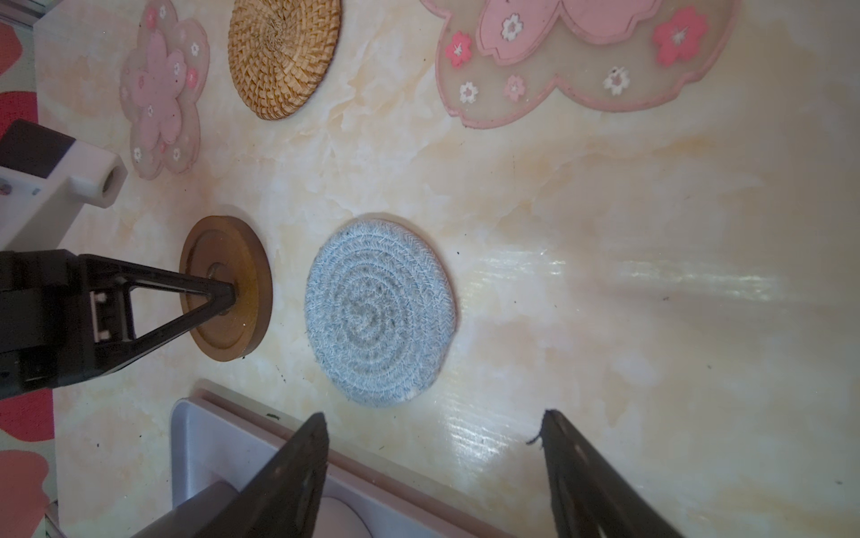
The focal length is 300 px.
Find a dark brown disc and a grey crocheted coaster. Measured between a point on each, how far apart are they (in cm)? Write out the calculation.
Dark brown disc: at (222, 251), depth ≈ 23.7 cm
Grey crocheted coaster: at (380, 310), depth ≈ 17.6 cm
Gap across the image ≈ 14.1 cm
Depth gap = 23.7 − 17.6 = 6.1 cm
Distance = √(gap across the image² + depth gap²) = √(14.1² + 6.1²) = 15.4 cm
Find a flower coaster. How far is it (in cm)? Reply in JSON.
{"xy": [619, 53], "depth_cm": 12.4}
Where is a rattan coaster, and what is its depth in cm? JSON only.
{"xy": [282, 38], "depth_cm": 20.2}
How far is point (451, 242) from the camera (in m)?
0.162
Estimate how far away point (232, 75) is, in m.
0.226
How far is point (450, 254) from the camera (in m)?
0.162
